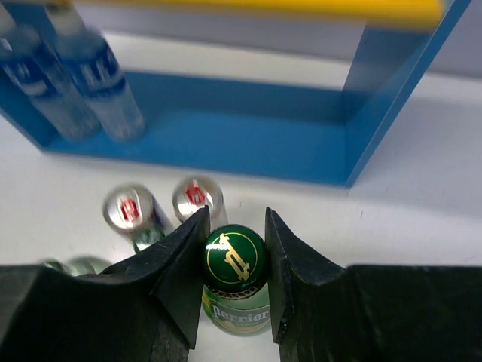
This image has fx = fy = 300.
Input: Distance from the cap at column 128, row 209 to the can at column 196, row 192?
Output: Approx. 70 mm.
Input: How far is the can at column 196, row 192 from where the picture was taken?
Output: Approx. 305 mm.
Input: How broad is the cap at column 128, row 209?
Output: Approx. 49 mm.
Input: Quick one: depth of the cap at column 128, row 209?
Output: Approx. 297 mm.
